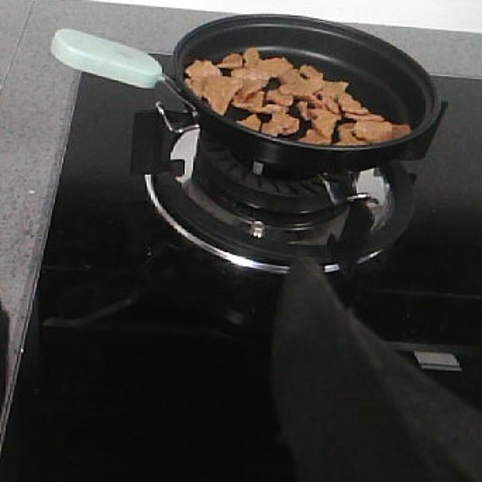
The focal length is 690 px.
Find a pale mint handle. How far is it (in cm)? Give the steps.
Position in the image: (100, 57)
Edges: (53, 43), (162, 74)
Size in pixels = √((162 − 53)² + (74 − 43)²) = 113 px
True size ≈ 6.3 cm
Depth = focal length × true size ÷ size in pixels = 690 × 6.3 ÷ 113 = 38.5 cm
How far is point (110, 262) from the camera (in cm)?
41.4
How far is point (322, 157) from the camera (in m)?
0.37
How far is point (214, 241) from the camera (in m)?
0.42
